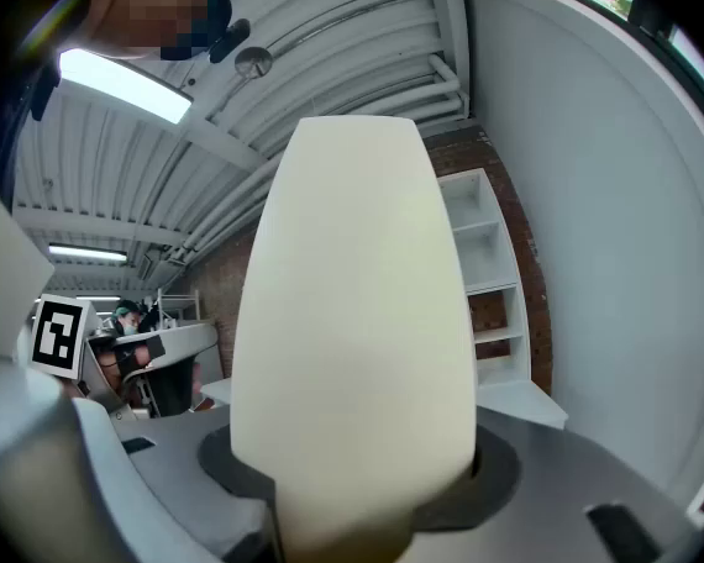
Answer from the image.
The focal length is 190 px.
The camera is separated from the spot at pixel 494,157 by 113 cm.
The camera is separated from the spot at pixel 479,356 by 101 cm.
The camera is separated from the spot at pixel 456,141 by 126 cm.
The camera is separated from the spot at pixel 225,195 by 210 cm.
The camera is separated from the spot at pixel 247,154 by 147 cm.
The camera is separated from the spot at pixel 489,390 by 70 cm.
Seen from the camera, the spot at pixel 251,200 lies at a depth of 177 cm.
